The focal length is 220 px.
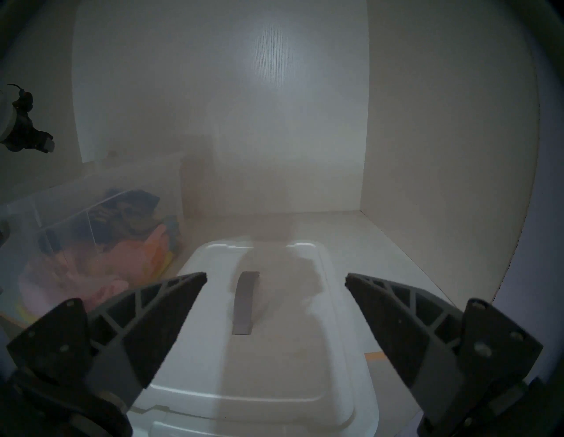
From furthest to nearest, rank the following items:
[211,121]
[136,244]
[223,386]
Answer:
1. [211,121]
2. [136,244]
3. [223,386]

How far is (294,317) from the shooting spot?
30.0cm

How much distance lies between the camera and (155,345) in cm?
6.8

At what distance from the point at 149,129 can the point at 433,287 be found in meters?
0.831

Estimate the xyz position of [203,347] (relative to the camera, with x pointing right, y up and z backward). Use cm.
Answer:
(-9.5, -16.7, -25.5)

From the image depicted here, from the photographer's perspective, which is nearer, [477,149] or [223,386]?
[223,386]

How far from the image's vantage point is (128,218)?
0.328 m

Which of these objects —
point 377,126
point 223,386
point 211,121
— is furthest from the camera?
point 211,121

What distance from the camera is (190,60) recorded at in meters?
0.547

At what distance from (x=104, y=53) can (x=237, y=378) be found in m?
0.901

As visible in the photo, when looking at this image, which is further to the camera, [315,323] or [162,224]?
[162,224]

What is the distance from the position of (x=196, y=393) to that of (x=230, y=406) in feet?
0.134

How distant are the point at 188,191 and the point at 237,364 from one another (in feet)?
1.919

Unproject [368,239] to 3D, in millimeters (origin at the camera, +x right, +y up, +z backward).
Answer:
(226, -61, -531)

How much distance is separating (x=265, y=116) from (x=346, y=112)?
0.239 meters

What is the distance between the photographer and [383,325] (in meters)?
0.078

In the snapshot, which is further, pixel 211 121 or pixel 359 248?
pixel 211 121

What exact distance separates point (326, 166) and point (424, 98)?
344mm

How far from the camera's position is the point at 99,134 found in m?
0.613

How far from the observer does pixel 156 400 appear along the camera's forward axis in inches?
7.28

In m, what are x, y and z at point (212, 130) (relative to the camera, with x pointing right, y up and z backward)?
(-0.198, 0.256, -0.625)

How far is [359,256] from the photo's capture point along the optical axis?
0.464 meters

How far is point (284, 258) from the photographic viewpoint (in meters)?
0.445
